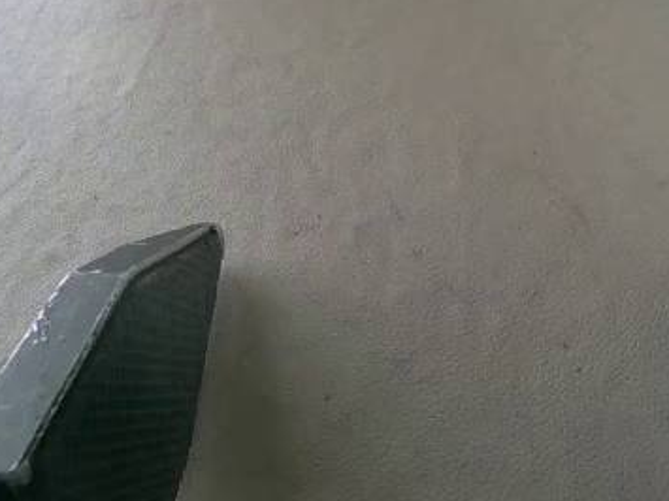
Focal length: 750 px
What's the distance to the point at 479,193 from the camera position? I need it in mm. Roughly is fine. Number only. 109
Tell me by how much the point at 440,23 is farther from the camera than the point at 611,176. I need it in mm. Roughly is fine. Number only. 21
How far does the camera sit from the point at 391,95? I need it in mm. Roughly is fine. Number only. 121
If you measured from the camera, how much farther would the point at 391,108 be than the point at 447,447? I need it in mm. Roughly is fine. Number only. 29
Between the point at 440,23 and the point at 479,193, what's the distance? I need it in mm. Roughly is fine. Number only. 37
Compute the depth of the point at 402,44 in camera coordinates. I need it in mm. Roughly is fine. Number only. 127
